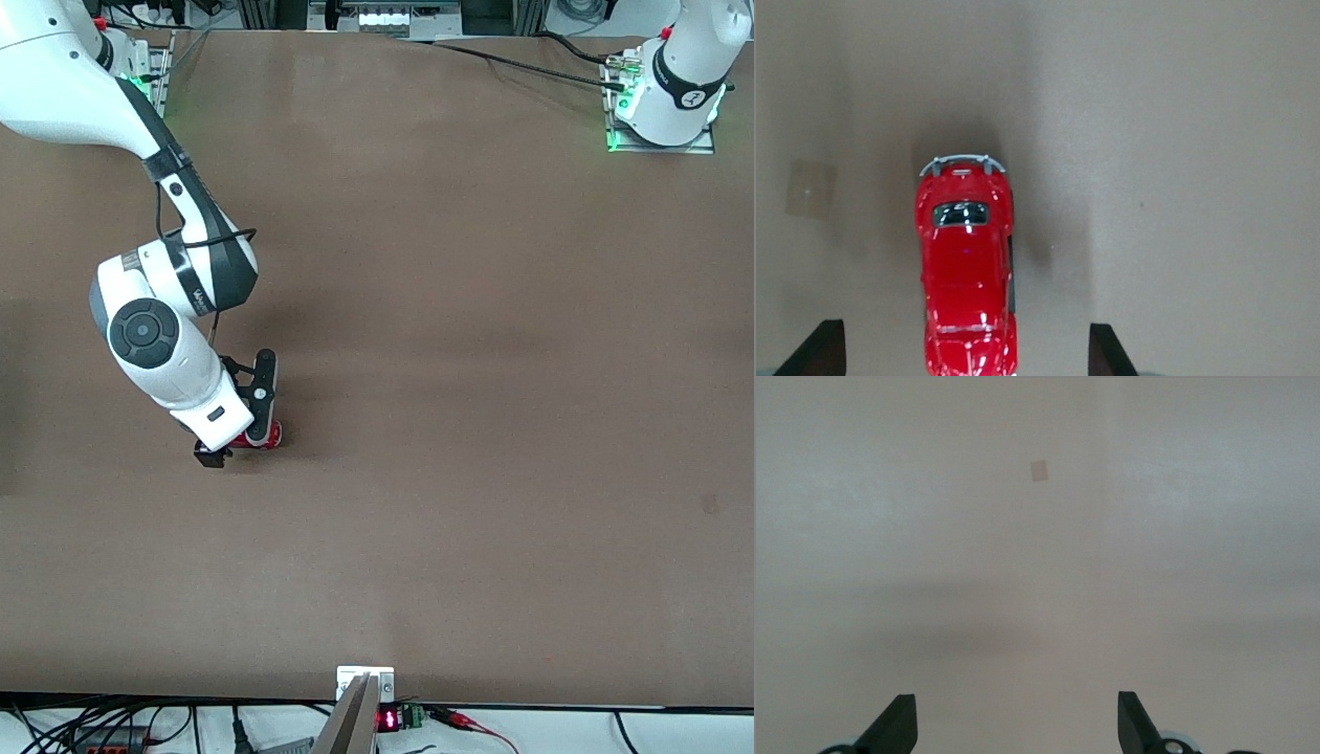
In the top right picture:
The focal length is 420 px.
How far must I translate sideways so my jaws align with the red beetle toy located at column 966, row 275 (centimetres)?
0.3 centimeters left.

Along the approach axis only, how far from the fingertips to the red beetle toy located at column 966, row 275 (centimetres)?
Approx. 1.5 centimeters.

